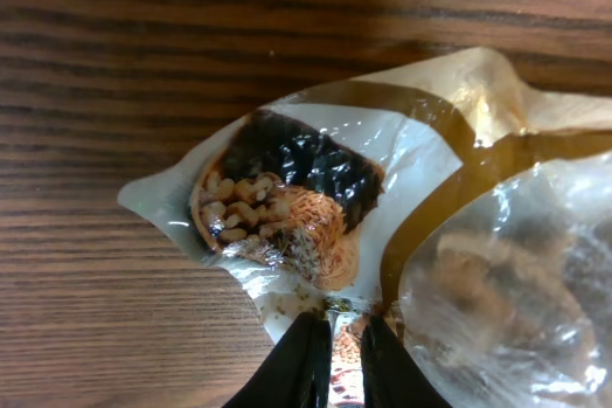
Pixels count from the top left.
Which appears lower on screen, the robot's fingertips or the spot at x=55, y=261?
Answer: the robot's fingertips
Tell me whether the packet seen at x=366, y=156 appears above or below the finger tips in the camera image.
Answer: above
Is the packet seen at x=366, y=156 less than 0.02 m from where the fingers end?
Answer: nope
